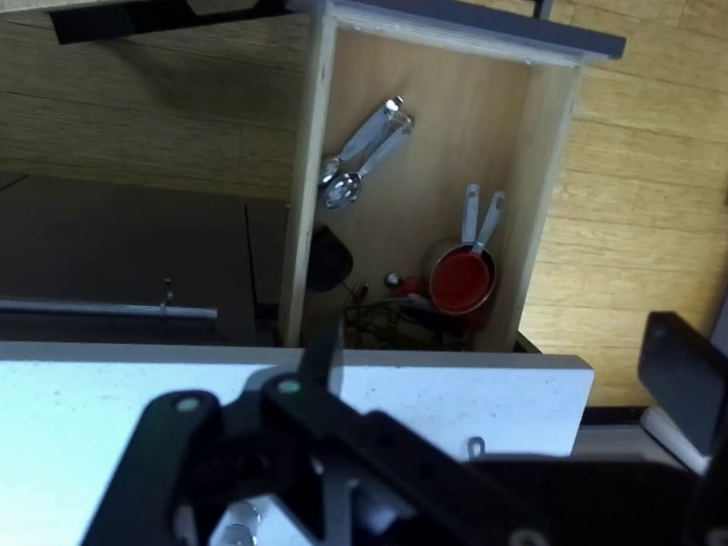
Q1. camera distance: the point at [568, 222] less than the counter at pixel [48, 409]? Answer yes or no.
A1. No

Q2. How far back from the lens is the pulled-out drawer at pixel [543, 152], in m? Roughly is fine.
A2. I'd estimate 0.62 meters.

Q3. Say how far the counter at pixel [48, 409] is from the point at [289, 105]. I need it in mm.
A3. Approximately 1019 millimeters.

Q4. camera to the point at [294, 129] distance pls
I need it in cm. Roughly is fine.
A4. Maybe 138 centimeters.

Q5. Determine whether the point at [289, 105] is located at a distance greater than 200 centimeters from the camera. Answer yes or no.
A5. No

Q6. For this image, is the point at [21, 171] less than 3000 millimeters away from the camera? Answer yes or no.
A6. Yes

